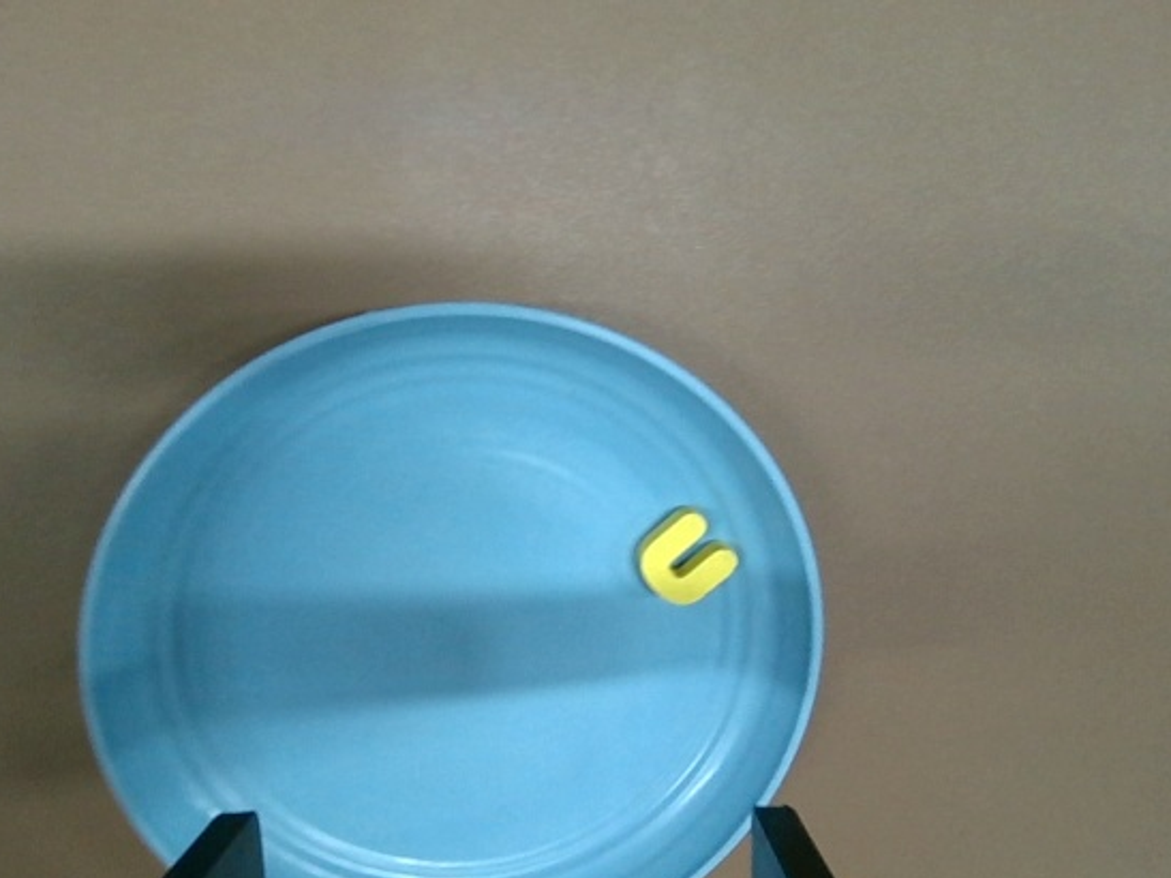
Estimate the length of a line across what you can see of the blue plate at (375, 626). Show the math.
Physical size ≈ 19.2 cm
Edge pixels: (170, 432), (737, 839)
Apparent size = √((737 − 170)² + (839 − 432)²) = 698 px
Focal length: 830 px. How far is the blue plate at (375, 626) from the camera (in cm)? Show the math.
Distance = focal length × physical size / apparent size = 830 × 19.2 / 698 = 22.8 cm
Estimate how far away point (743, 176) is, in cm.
22.0
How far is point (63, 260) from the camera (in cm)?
20.3
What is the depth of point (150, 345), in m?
0.211
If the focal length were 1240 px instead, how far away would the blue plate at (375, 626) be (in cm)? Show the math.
Distance = focal length × physical size / apparent size = 1240 × 19.2 / 698 = 34.1 cm
